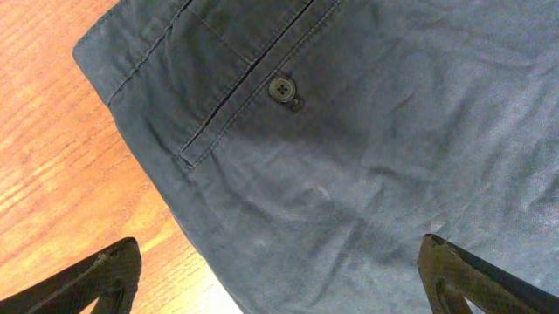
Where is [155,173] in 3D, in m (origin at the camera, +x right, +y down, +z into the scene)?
(-0.077, 0.011, 0.178)

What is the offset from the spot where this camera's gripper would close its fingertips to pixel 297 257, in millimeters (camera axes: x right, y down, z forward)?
(12, 26, 73)

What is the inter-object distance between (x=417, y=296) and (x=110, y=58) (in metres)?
0.23

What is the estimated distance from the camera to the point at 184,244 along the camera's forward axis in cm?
18.9

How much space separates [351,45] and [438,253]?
0.12m

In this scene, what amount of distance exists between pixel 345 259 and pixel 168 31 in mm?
171

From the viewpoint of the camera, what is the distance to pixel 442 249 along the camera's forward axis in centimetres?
8.0

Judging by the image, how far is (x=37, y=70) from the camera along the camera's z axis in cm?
19.1

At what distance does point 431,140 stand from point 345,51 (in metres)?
0.07

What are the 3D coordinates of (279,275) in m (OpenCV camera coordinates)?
(0.002, 0.072, 0.170)

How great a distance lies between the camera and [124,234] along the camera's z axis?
0.19 meters

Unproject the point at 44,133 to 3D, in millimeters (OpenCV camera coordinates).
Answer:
(-160, -15, 192)

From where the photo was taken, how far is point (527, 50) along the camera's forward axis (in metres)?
0.15

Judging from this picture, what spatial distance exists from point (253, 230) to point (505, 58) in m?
0.17

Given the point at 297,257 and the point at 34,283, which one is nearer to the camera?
the point at 297,257

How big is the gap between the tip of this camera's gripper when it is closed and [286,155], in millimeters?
80

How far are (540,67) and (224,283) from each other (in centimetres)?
21.2

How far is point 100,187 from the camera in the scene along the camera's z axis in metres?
0.19

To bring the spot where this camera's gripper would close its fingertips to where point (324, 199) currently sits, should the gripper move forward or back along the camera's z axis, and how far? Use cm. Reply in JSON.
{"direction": "forward", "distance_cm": 7.1}

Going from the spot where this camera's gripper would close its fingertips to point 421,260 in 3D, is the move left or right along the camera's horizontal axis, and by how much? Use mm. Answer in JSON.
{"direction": "right", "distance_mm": 47}

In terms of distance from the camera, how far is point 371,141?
0.16 metres

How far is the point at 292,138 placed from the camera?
6.53 inches

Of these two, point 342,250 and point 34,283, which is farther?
point 34,283

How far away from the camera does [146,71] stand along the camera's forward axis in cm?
17.1

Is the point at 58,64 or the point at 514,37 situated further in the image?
the point at 58,64
